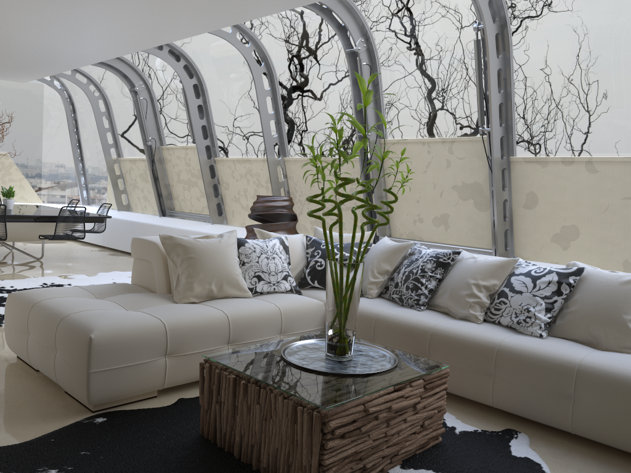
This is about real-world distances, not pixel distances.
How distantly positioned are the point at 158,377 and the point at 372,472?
1.41m

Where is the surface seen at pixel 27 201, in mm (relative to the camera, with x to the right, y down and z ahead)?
(-5998, -738, 11378)

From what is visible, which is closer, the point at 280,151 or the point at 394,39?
the point at 394,39

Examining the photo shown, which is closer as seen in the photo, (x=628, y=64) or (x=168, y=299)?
(x=168, y=299)

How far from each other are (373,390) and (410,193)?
12.3 feet

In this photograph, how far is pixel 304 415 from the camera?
2270 mm

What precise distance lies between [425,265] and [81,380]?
2.44 meters

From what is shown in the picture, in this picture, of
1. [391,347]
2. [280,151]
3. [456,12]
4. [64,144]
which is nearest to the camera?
[391,347]

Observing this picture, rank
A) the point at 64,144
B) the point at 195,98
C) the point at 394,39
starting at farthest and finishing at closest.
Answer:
the point at 64,144 > the point at 195,98 > the point at 394,39

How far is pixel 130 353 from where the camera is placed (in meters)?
3.05

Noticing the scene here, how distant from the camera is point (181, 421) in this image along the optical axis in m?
2.95

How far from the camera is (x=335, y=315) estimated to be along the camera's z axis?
2.82 meters

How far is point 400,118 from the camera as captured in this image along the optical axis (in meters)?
5.81

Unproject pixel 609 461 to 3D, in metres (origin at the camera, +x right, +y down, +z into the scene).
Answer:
(1.52, 1.16, 2.81)

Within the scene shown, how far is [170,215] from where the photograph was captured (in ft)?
31.0

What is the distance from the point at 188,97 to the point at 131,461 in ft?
20.4

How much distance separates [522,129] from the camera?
16.2 ft

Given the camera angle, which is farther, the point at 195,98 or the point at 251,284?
the point at 195,98

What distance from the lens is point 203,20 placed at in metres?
5.32

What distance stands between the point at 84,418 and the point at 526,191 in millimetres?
4050

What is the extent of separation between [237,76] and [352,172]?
2.26 metres

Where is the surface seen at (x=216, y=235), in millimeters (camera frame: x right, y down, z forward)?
(-756, -7, 4178)

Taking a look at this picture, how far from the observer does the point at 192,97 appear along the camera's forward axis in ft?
25.9
